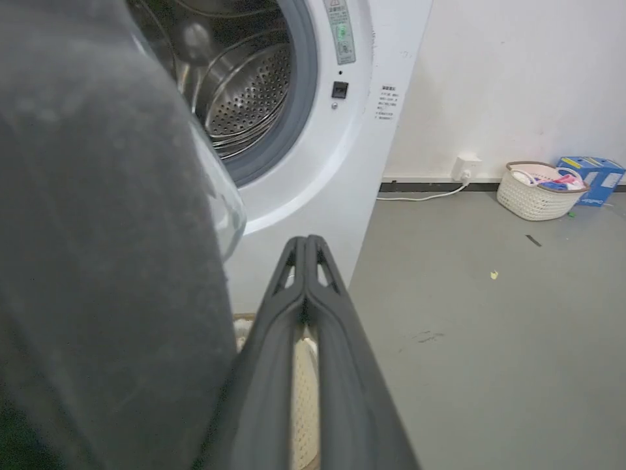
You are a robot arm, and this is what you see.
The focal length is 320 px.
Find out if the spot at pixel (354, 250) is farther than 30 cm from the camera yes
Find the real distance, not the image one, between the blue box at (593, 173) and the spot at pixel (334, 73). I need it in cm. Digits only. 146.8
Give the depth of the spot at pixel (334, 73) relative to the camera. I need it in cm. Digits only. 42.3
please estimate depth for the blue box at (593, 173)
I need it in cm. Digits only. 130.9
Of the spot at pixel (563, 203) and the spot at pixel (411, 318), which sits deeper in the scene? spot at pixel (563, 203)
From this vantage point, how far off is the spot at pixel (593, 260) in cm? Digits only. 105.7
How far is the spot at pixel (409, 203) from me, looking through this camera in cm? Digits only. 120.3
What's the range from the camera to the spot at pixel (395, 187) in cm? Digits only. 123.8
